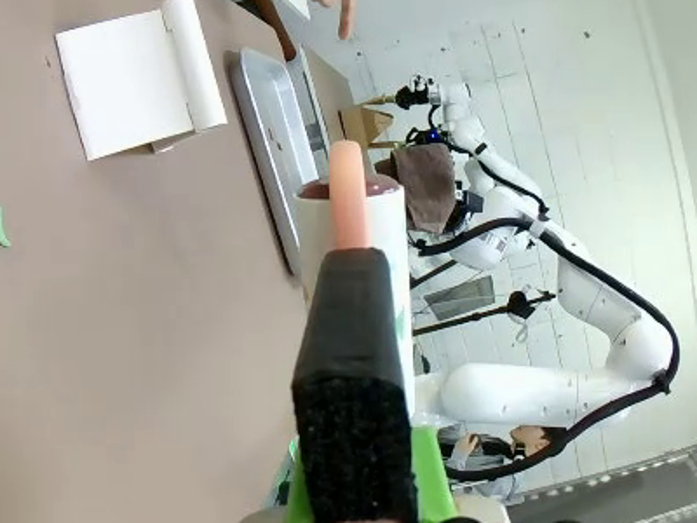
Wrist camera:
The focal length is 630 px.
<question>Please report the distance between the lens and the spot at pixel (180, 494).</question>
<answer>around 448 mm</answer>
<question>Please report the distance between the lens and the spot at pixel (417, 61).</question>
<answer>around 4178 mm</answer>
<question>Please report the distance between the lens and the spot at pixel (157, 475).</question>
<answer>around 423 mm</answer>
